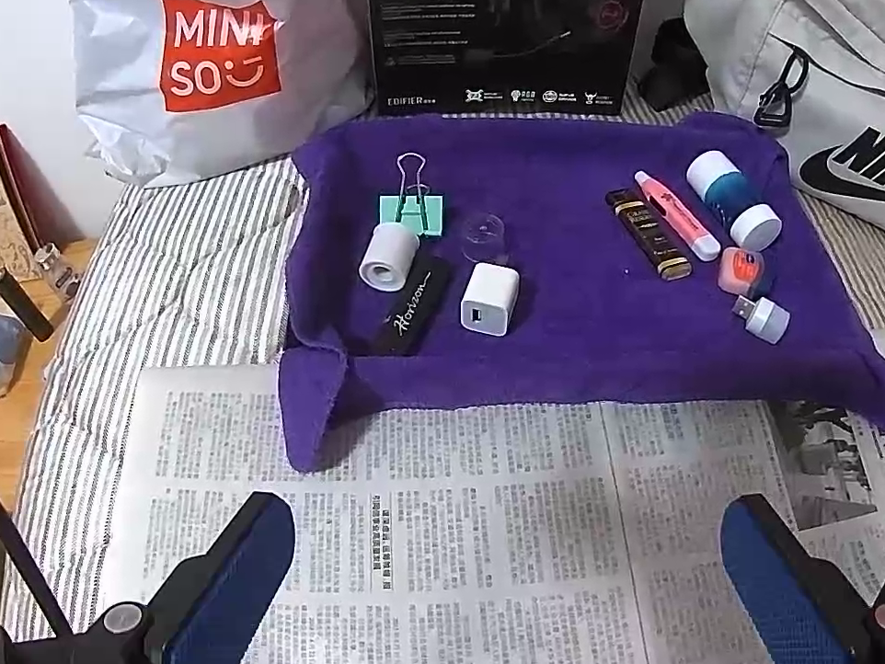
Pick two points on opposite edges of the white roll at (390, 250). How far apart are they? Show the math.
Real span ≈ 4.2 cm
Edges: (376, 289), (401, 223)
Apparent span = √((401 - 376)² + (289 - 223)²) = 71 px
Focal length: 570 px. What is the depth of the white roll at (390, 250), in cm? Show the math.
Distance from the camera = focal length × real span / apparent span = 570 × 4.2 / 71 = 33.7 cm
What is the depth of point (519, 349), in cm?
31.7
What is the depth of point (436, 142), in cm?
38.7
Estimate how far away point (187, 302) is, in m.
0.332
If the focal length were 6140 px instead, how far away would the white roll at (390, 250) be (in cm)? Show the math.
Distance from the camera = focal length × real span / apparent span = 6140 × 4.2 / 71 = 363.2 cm
